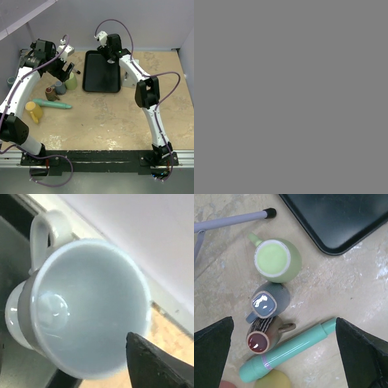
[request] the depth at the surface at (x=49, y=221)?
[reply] 18 centimeters
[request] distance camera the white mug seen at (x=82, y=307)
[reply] 22 centimeters
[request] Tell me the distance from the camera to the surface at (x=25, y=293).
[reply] 18 centimeters
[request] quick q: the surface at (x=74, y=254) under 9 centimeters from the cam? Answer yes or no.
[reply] no
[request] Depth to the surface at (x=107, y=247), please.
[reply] 18 centimeters
